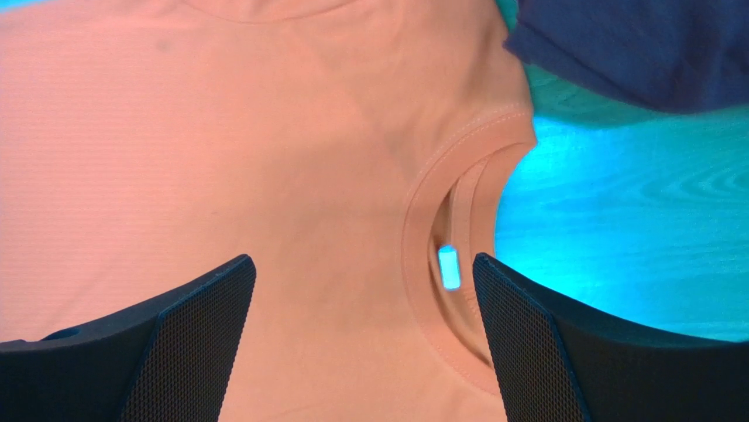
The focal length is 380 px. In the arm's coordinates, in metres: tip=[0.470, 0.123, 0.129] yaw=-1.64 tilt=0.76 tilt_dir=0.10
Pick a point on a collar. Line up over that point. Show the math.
Collar: at (422, 228)
Where the gripper would land: (397, 222)
Offset right in the image ~ 0.017 m
Offset up in the image ~ -0.004 m
Image right, in the arm's axes = (cos(yaw), sin(yaw)) = (cos(-1.64), sin(-1.64)) = (-0.069, -0.998)
Image up, in the arm's axes = (-sin(yaw), cos(yaw)) = (0.998, -0.069)
Move = offset right * image right + offset up * image up = 0.017 * (-0.069, -0.998) + (-0.004) * (0.998, -0.069) = (-0.005, -0.017) m
Target = tip + move = (0.470, 0.123) + (-0.005, -0.017) = (0.465, 0.106) m
Distance to move = sqrt((-0.005)**2 + (-0.017)**2) = 0.018 m
Lined up before moving (within 0.02 m)? 0.018 < 0.02, so yes
